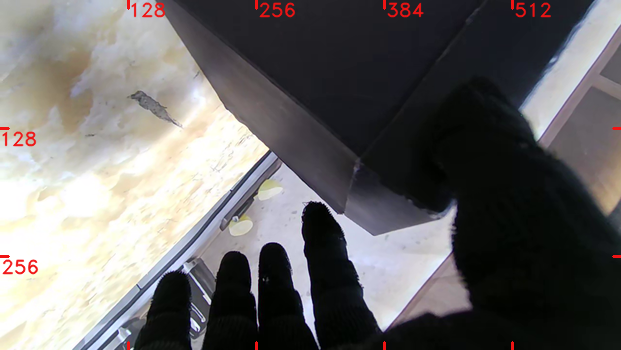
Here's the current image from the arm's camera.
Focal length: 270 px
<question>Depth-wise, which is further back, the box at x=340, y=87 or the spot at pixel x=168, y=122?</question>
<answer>the spot at pixel x=168, y=122</answer>
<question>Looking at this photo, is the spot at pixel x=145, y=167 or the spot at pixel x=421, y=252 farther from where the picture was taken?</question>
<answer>the spot at pixel x=421, y=252</answer>
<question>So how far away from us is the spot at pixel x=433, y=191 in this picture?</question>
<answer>approximately 0.082 metres</answer>
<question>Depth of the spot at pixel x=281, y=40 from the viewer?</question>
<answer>approximately 0.094 metres</answer>
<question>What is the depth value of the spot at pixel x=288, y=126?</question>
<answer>approximately 0.123 metres</answer>
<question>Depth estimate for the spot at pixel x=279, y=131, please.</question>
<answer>approximately 0.148 metres</answer>
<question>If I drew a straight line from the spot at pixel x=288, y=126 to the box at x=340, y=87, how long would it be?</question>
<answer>approximately 0.039 metres</answer>
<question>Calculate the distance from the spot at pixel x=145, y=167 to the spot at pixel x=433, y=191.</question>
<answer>approximately 0.228 metres</answer>
